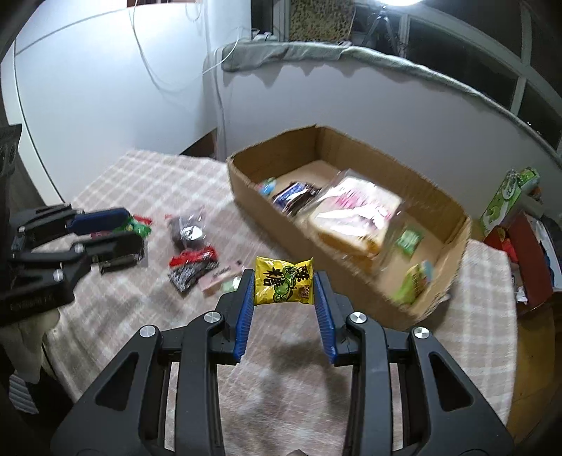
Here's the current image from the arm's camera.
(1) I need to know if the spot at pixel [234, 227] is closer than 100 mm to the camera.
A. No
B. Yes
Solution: A
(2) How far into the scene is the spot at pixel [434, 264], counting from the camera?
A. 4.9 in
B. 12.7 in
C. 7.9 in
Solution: C
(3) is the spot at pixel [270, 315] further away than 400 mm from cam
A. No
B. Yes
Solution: A
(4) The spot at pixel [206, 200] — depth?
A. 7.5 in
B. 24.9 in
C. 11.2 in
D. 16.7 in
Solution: C
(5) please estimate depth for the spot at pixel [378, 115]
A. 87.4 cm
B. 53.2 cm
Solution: B
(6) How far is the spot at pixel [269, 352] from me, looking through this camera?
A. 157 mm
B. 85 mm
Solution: A
